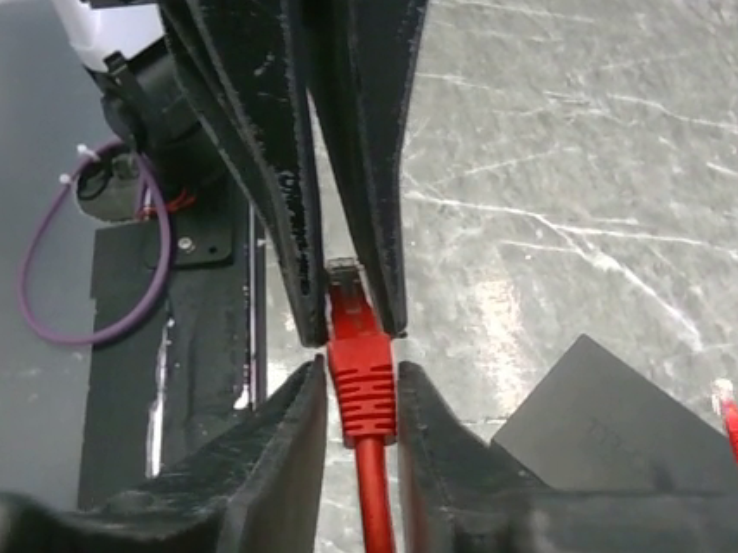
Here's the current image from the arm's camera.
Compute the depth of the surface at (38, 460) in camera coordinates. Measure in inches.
The camera sees the surface at (38, 460) at a depth of 18.8 inches.
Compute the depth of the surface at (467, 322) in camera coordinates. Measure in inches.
The camera sees the surface at (467, 322) at a depth of 19.8 inches.
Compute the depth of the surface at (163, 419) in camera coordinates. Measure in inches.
The camera sees the surface at (163, 419) at a depth of 19.0 inches.
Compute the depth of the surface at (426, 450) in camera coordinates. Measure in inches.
The camera sees the surface at (426, 450) at a depth of 3.7 inches.
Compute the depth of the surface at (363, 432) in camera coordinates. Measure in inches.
The camera sees the surface at (363, 432) at a depth of 5.1 inches.
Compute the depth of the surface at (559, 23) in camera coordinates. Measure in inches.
The camera sees the surface at (559, 23) at a depth of 25.4 inches.
